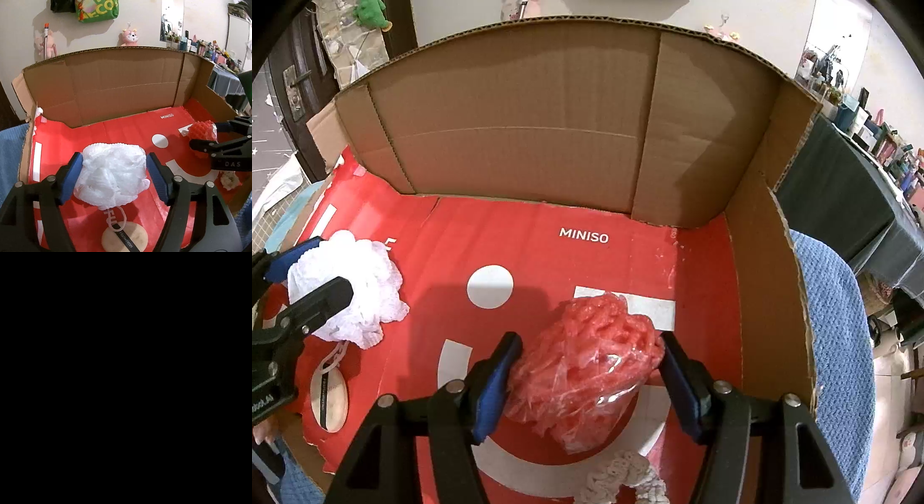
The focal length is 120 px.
How far back is pixel (163, 92) relative to pixel (88, 94), as seen by the camera, in millimeters? Roughly is fine. Answer in a sentence. -> Along the optical axis, pixel (163, 92) is offset behind pixel (88, 94) by 54 millimetres.
Is pixel (19, 137) or is pixel (107, 155) the farther one from the camera? Answer in a sentence. -> In terms of distance to the camera, between pixel (19, 137) and pixel (107, 155) the larger belongs to pixel (19, 137).
is the camera less than 90 millimetres away from pixel (197, 57)
Answer yes or no. -> No.
the depth at pixel (19, 172), in millimeters? Roughly is fine. Answer in a sentence. -> In this image, the depth of pixel (19, 172) is roughly 79 millimetres.
please estimate depth for pixel (23, 73)
Use millimeters. Roughly is fine. Answer in a sentence. -> Pixel (23, 73) lies at roughly 109 millimetres from the camera.
How distant is pixel (197, 57) from pixel (23, 73), in millimeters? Roughly is fine. Answer in a sentence. -> From pixel (23, 73) to pixel (197, 57) it is 321 millimetres.
